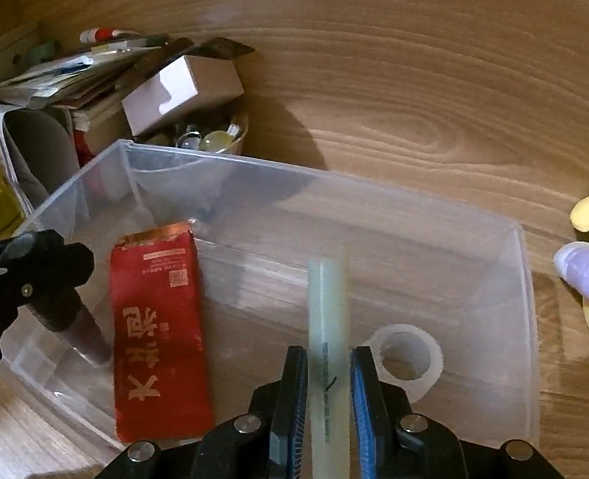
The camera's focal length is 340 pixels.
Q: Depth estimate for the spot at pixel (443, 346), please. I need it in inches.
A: 7.1
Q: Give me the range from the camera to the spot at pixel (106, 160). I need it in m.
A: 0.204
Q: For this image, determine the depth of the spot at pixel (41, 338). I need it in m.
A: 0.166
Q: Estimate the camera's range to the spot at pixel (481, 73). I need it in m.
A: 0.199
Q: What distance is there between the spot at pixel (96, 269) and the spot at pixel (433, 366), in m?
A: 0.216
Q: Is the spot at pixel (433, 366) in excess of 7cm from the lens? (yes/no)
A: yes
